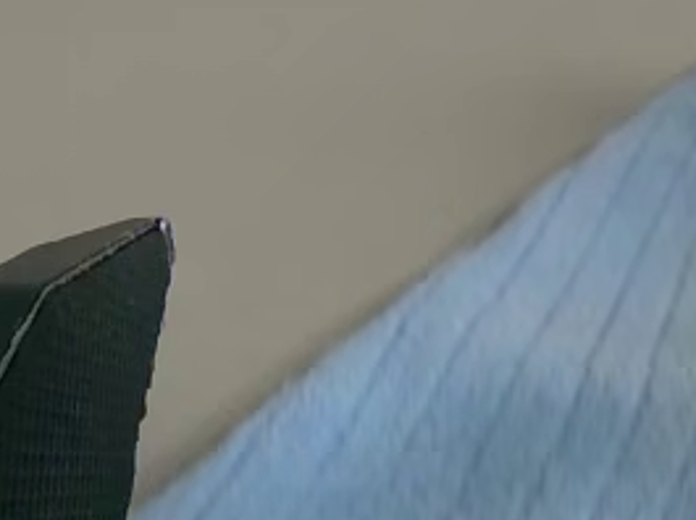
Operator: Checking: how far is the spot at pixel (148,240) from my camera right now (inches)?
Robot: It's about 3.9 in away.
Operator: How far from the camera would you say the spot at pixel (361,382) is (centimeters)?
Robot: The spot at pixel (361,382) sits about 19.9 cm away.
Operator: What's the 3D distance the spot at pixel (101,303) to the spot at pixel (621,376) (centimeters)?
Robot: Best guess: 14.6 cm.
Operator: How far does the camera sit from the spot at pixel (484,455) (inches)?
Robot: Estimated at 7.5 in.
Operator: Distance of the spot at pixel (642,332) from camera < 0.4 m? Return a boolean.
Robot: true
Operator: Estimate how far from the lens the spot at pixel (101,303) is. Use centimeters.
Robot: Looks like 8.8 cm.
